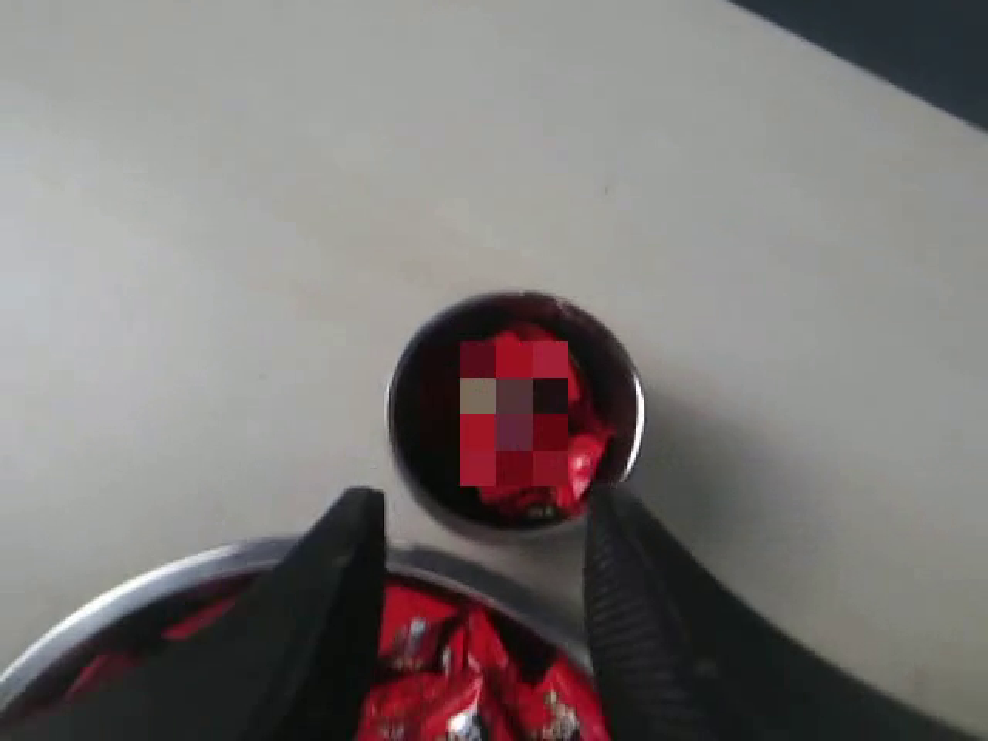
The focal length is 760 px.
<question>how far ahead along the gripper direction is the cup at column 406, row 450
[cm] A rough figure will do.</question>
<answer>The cup at column 406, row 450 is 7cm ahead.</answer>
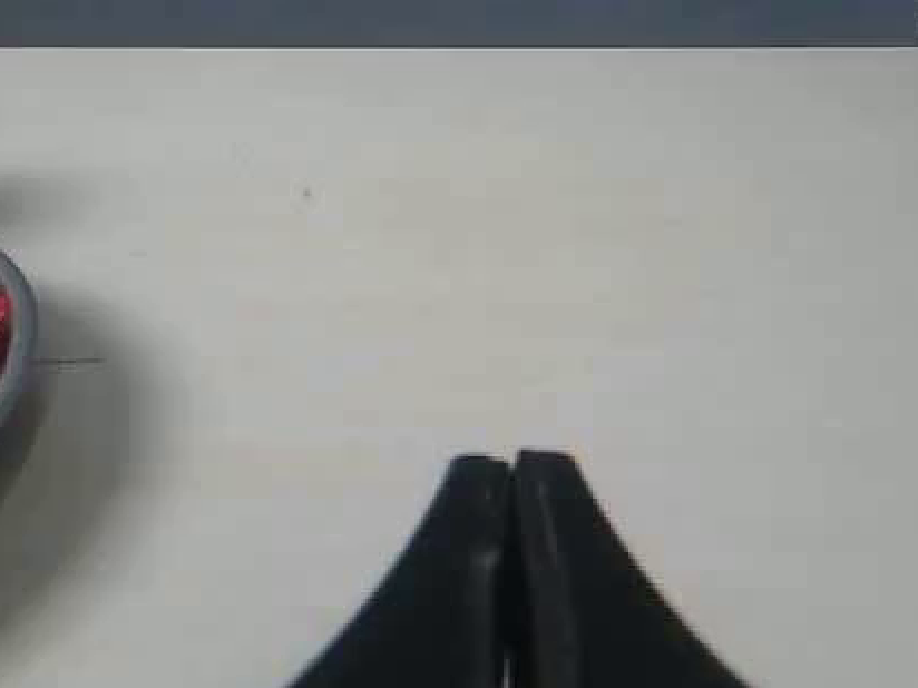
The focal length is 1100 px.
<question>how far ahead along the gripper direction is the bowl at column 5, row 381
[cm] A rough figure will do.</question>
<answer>The bowl at column 5, row 381 is 22cm ahead.</answer>
